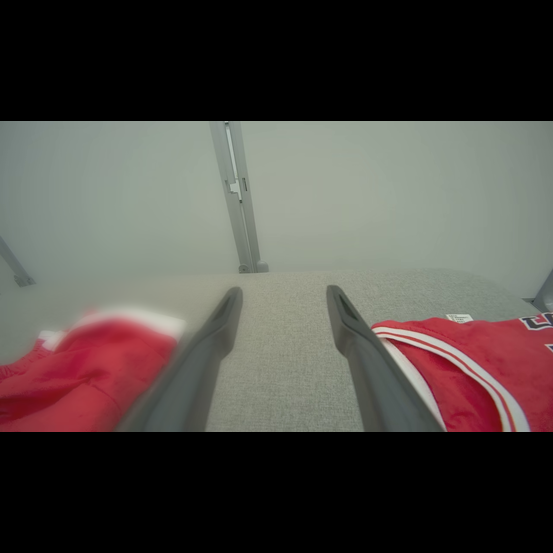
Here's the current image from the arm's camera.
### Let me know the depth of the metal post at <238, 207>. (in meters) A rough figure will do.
I'd estimate 0.63 meters.

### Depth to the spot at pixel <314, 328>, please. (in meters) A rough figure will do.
0.25 meters or so.

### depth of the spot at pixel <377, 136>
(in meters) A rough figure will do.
0.51 meters or so.

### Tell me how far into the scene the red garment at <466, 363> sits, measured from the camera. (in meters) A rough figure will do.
Approximately 0.16 meters.

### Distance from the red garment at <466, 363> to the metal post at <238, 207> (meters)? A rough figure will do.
It comes to 0.61 meters.

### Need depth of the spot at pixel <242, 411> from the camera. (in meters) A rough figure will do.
Maybe 0.18 meters.

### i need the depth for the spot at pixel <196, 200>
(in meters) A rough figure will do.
It's 0.63 meters away.

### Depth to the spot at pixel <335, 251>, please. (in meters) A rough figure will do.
Maybe 0.67 meters.

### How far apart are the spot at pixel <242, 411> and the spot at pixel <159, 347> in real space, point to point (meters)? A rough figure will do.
About 0.10 meters apart.

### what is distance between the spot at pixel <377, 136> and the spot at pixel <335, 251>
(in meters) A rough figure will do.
Looks like 0.32 meters.

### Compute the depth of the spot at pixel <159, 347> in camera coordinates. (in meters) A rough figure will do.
Approximately 0.21 meters.

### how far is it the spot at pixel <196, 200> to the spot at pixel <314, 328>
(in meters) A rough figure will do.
The distance is about 0.55 meters.

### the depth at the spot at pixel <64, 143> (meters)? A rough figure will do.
The depth is 0.58 meters.

